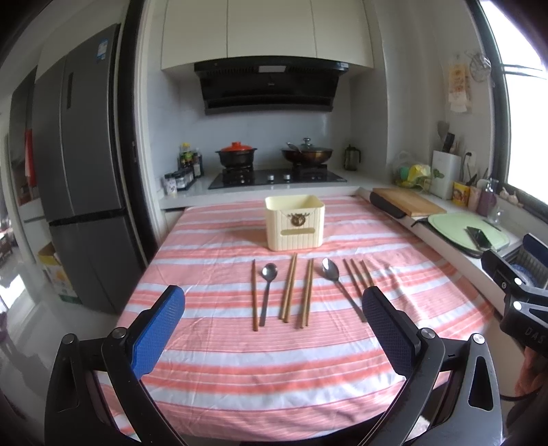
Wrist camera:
Let me know the depth of the single chopstick seen at x=254, y=295. Reply in plain English. Answer: 435 mm, roughly.
Let me know the depth of the spot at x=142, y=238. Reply in plain English. Answer: 933 mm, roughly.
Let me know the depth of the cream utensil box seen at x=294, y=221. Reply in plain English. Answer: 559 mm, roughly.
Let me know the depth of the striped tablecloth seen at x=212, y=274. Reply in plain English. Answer: 504 mm, roughly.
Let me know the depth of the spot at x=180, y=163. Reply in plain English. Answer: 1243 mm, roughly.
Let me know the depth of the spot at x=220, y=241. Reply in plain English. Answer: 653 mm, roughly.
From this vantage point, how far off is the spot at x=299, y=69? Reply in plain English. Answer: 976 mm, roughly.
